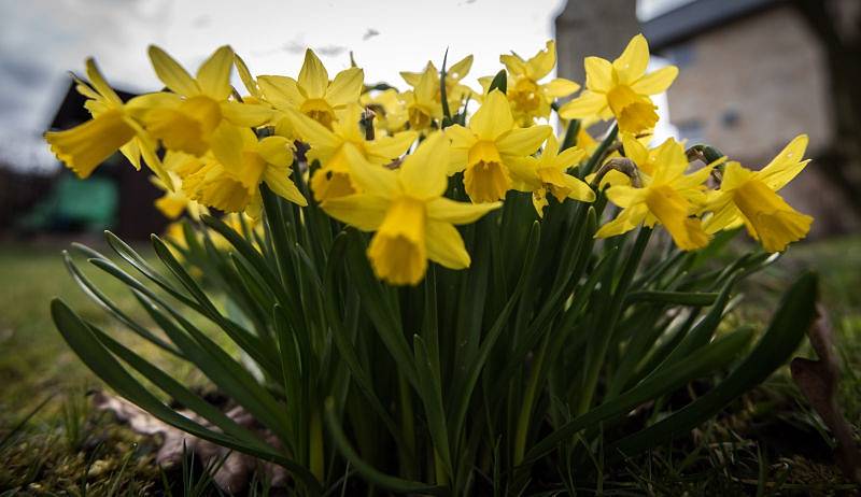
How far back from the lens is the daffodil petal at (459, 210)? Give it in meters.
0.218 meters
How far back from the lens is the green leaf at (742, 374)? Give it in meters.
0.238 meters
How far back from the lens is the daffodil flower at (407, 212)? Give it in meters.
0.219 meters
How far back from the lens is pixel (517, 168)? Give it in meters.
0.266 meters
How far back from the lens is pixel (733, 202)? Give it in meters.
0.272 meters
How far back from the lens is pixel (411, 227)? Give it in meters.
0.213 meters
